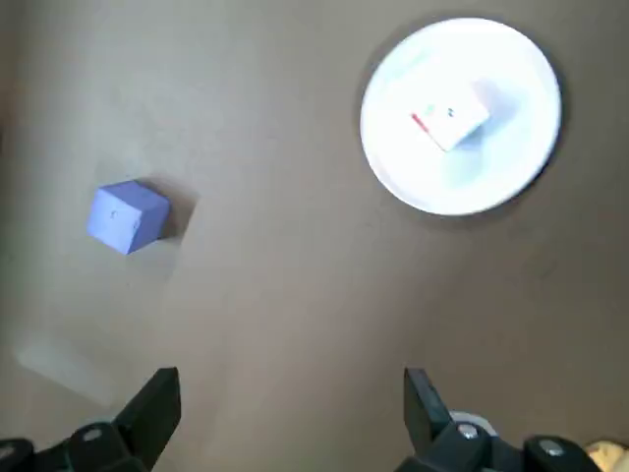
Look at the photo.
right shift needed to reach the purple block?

No.

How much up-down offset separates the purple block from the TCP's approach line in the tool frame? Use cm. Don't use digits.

Up five centimetres.

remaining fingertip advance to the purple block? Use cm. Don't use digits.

Twenty-eight centimetres.

